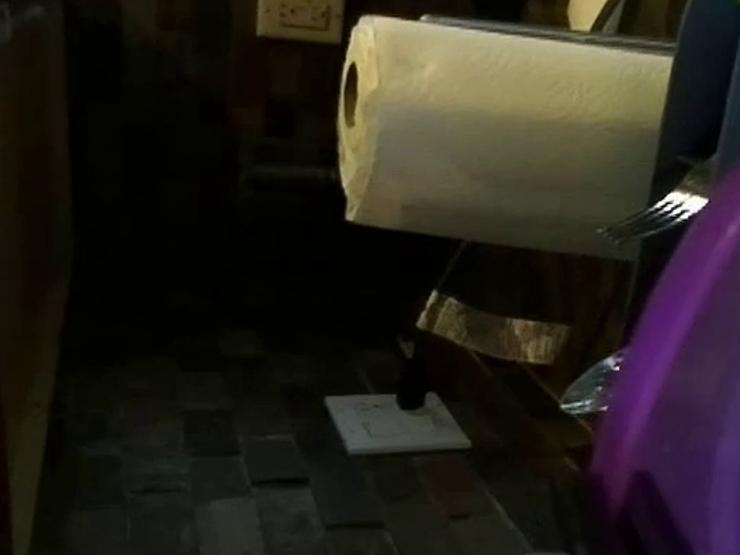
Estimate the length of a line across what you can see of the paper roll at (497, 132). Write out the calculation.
Actual size ≈ 13.5 cm
Edge pixels: (483, 242), (510, 34)
Size in the image = √((510 − 483)² + (242 − 34)²) = 210 px
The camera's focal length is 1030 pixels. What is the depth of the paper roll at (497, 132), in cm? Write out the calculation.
Depth = focal length × actual size / size in the image = 1030 × 13.5 / 210 = 66.2 cm
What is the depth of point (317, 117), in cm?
152.2
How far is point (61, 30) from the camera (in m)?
1.331
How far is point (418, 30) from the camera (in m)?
0.663
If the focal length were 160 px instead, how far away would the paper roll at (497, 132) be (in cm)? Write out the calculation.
Depth = focal length × actual size / size in the image = 160 × 13.5 / 210 = 10.3 cm
